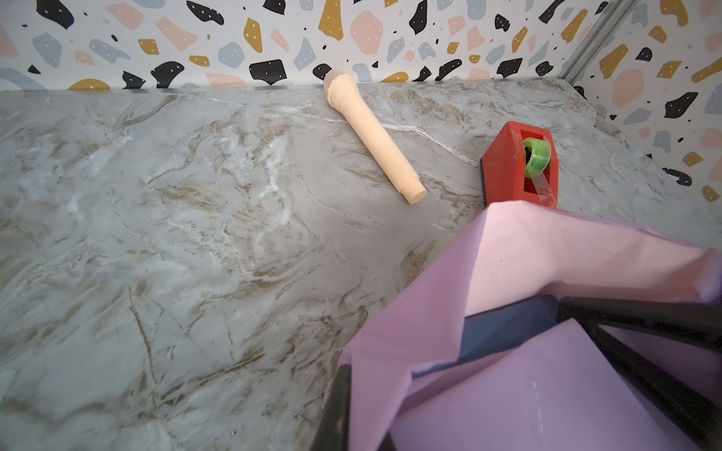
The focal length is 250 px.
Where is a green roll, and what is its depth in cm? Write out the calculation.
Location: (537, 147)
Edge pixels: (536, 139), (539, 174)
Apparent span = √((539 − 536)² + (174 − 139)²) = 35 px
True span ≈ 3.8 cm
Distance from the camera = focal length × true span / apparent span = 250 × 3.8 / 35 = 27.1 cm
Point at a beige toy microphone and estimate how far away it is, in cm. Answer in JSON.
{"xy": [344, 99], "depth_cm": 36.1}
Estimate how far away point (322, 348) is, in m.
0.228
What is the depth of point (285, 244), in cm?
27.4
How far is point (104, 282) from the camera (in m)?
0.232
